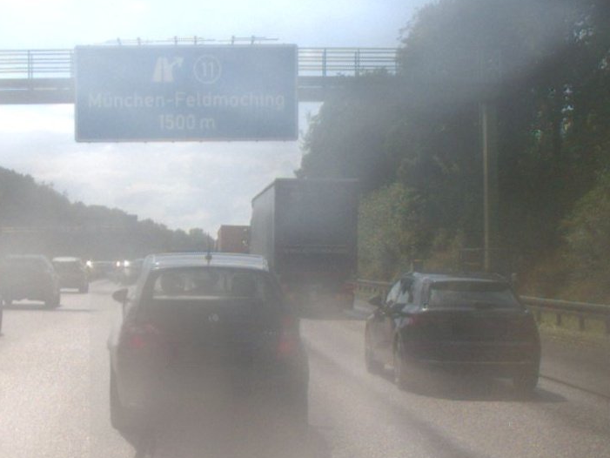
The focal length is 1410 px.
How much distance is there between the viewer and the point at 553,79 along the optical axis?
194 feet

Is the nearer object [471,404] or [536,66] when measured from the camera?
[471,404]

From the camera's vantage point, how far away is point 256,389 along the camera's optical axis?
37.7 feet

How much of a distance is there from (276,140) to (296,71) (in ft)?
8.01

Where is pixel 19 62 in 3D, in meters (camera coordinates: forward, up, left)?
(49.91, 5.69, 10.22)

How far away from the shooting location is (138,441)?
1170 centimetres

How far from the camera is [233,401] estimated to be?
11.5 meters

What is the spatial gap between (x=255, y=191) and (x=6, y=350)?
19.9m

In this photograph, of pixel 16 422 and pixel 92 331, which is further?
pixel 16 422

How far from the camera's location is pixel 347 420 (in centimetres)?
1370

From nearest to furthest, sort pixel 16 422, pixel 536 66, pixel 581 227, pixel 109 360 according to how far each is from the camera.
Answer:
pixel 109 360 → pixel 16 422 → pixel 581 227 → pixel 536 66

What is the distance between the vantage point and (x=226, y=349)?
11.6 metres

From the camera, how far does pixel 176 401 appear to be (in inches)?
452

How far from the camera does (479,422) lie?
45.6 ft

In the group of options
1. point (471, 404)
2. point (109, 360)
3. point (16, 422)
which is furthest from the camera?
point (471, 404)

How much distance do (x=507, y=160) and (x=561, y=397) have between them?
1783 inches

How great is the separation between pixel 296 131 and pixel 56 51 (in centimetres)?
905

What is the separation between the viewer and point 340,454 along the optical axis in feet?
37.4

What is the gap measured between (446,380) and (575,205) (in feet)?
119

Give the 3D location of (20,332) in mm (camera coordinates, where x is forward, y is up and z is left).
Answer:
(29139, -2064, 5963)

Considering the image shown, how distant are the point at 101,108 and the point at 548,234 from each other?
16.9 m

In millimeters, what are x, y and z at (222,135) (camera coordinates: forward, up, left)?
(50428, 3193, 2981)
